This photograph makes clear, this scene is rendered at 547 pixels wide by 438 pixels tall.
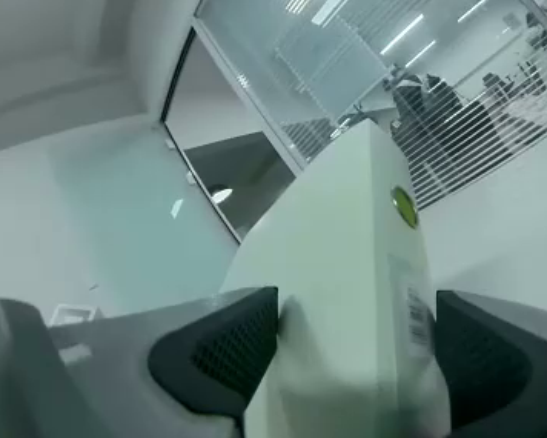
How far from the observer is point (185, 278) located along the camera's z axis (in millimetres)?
1501

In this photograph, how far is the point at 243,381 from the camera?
3.07 inches

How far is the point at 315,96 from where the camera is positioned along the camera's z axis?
0.817m

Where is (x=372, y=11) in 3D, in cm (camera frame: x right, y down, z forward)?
(26.8, -67.1, 52.2)

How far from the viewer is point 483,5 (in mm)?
291

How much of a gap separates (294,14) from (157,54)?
121.3cm

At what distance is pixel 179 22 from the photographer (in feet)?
3.809

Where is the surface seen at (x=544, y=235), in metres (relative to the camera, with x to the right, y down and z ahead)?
(0.402, 0.049, 0.201)

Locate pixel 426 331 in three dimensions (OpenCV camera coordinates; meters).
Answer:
(0.051, 0.043, 0.069)

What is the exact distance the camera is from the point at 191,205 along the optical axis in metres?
1.694

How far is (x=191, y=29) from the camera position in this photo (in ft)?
3.720

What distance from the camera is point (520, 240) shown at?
0.244 meters

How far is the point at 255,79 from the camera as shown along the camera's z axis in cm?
98.1

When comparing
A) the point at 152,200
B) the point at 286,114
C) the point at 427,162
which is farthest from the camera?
the point at 152,200

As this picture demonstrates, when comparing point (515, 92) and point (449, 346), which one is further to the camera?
point (515, 92)

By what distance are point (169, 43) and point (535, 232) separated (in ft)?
6.358

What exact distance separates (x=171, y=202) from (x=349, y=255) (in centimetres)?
172.4

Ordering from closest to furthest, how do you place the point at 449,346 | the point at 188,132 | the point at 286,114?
the point at 449,346 → the point at 286,114 → the point at 188,132

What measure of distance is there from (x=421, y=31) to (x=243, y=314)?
816mm

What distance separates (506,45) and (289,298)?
806 mm

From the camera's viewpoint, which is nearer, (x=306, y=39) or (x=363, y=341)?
(x=363, y=341)

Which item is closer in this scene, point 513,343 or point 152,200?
point 513,343

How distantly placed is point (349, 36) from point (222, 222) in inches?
55.82
